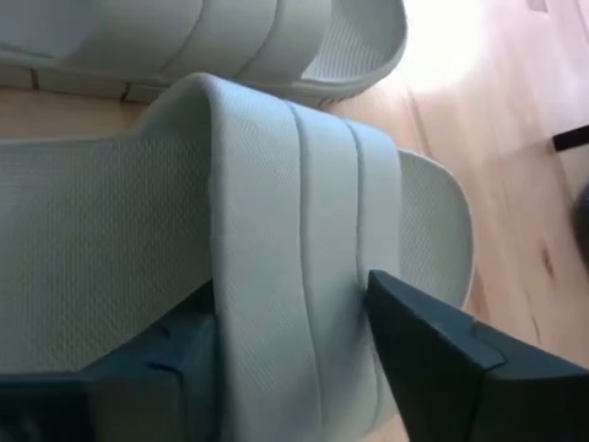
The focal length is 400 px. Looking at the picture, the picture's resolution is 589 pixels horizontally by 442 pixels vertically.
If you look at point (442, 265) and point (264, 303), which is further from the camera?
point (442, 265)

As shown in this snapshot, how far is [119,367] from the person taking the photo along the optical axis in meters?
0.06

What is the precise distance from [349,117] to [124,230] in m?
0.12

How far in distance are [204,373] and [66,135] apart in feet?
0.32

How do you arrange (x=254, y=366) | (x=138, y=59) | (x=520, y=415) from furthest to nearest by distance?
(x=138, y=59), (x=254, y=366), (x=520, y=415)

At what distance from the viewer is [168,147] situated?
10.7cm

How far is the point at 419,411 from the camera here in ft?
0.27

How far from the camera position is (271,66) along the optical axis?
126mm

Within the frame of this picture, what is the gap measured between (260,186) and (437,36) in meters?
0.20

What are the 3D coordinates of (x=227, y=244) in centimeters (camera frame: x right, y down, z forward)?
(-1.3, 0.5, 7.9)

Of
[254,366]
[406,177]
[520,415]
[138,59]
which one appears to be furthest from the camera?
[406,177]

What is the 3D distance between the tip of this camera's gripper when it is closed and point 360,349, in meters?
0.02

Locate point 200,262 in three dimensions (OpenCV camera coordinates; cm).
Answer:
(-2.6, 1.1, 10.8)

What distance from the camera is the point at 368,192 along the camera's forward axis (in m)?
0.11

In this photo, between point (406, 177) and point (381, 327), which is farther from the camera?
point (406, 177)

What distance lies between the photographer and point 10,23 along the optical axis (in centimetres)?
9.8

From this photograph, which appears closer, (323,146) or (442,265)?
(323,146)

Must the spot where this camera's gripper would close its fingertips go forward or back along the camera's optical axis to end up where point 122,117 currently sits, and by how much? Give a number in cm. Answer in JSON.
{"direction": "forward", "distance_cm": 2.4}

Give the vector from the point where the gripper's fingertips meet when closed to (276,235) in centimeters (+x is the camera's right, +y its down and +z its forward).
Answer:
(-0.9, -1.5, -2.2)

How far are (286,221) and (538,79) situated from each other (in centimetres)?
26.4

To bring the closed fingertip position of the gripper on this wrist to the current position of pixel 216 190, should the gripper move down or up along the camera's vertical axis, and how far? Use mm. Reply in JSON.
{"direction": "up", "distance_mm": 24}

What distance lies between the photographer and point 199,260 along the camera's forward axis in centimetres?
10.8

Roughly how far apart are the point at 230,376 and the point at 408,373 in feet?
0.12

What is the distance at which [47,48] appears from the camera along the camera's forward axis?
0.10 metres

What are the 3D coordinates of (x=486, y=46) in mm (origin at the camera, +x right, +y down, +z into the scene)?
(119, -109, 251)

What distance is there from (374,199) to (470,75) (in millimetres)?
171

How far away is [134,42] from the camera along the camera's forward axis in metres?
0.10
